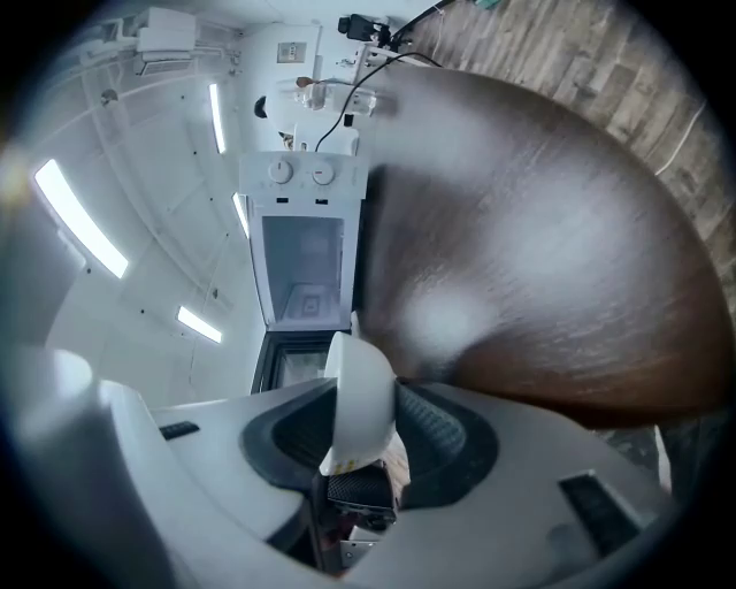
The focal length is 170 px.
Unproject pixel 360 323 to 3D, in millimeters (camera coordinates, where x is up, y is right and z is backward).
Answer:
(-80, -25, -435)

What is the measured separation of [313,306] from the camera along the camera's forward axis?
0.576 metres

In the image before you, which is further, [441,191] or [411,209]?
[411,209]

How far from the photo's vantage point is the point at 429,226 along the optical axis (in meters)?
0.139

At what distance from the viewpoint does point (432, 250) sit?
0.136m

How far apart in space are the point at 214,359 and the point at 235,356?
0.459 meters

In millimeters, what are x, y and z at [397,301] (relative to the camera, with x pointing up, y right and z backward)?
(-12, 33, -212)

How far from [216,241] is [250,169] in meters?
4.214

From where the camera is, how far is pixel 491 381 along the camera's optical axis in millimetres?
79

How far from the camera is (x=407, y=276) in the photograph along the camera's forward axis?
7.21 inches

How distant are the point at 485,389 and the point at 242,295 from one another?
4.934m

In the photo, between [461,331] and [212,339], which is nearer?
[461,331]

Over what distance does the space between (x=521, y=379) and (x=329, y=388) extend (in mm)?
95

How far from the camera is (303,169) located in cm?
25.8

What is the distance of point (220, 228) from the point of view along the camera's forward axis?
2994 millimetres

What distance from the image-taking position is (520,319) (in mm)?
66

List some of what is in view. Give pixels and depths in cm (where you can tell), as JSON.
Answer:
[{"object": "bowl", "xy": [360, 397], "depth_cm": 8.7}, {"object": "open microwave", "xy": [301, 247]}]

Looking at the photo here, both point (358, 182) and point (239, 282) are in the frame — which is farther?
point (239, 282)
